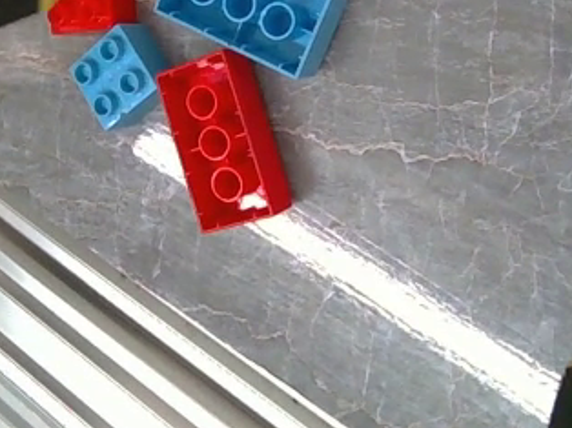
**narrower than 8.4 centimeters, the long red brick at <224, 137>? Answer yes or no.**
yes

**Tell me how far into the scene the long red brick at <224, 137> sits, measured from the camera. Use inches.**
roughly 10.7 inches

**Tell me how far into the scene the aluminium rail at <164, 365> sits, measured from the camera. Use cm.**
roughly 31.5 centimeters

